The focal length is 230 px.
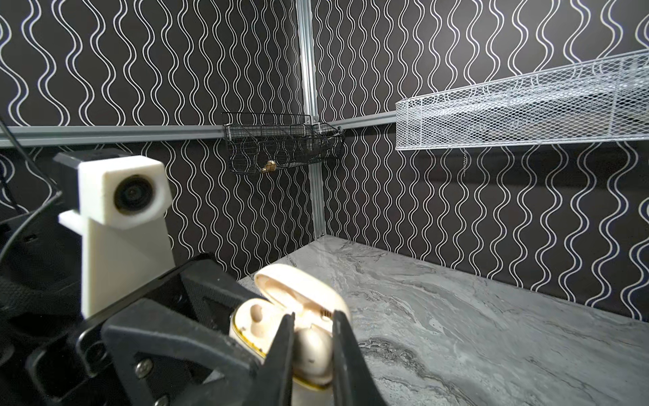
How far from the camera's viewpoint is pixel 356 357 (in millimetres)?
69

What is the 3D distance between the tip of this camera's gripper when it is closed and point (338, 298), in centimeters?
1.7

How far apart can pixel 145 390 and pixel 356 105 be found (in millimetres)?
790

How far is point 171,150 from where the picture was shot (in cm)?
55.3

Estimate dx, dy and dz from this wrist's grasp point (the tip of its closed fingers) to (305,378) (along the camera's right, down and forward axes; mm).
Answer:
(-2, 16, -6)

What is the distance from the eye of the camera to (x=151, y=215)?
0.127m

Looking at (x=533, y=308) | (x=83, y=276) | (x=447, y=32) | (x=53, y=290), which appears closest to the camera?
(x=83, y=276)

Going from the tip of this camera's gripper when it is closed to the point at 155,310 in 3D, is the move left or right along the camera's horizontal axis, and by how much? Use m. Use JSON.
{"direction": "left", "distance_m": 0.078}

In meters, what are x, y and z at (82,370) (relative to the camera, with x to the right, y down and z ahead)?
(-0.109, 0.077, 0.107)

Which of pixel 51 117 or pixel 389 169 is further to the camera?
pixel 389 169

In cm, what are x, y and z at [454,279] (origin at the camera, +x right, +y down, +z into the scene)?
(35.2, 19.1, 55.8)

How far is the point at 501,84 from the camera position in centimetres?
46.7

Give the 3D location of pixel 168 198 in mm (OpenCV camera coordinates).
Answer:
(-85, 1, 133)

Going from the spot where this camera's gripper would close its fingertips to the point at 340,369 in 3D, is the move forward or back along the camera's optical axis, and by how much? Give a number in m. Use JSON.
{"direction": "back", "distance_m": 0.024}

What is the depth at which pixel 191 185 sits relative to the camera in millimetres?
593

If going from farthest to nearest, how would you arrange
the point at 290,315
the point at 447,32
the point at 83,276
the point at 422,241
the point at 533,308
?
the point at 422,241 > the point at 447,32 > the point at 533,308 > the point at 83,276 > the point at 290,315

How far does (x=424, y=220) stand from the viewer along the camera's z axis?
67.8 centimetres

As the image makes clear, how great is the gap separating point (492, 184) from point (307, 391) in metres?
0.647

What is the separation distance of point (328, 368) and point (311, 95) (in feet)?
2.887

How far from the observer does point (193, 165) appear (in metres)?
0.592

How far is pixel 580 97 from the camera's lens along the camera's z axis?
0.351 m

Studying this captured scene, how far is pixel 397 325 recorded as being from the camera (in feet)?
1.439

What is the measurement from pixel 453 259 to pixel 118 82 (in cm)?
90.3

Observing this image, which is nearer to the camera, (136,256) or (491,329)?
(136,256)

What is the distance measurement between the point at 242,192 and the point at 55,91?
1.375ft

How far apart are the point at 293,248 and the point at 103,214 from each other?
0.799 meters

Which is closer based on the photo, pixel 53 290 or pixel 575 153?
pixel 53 290
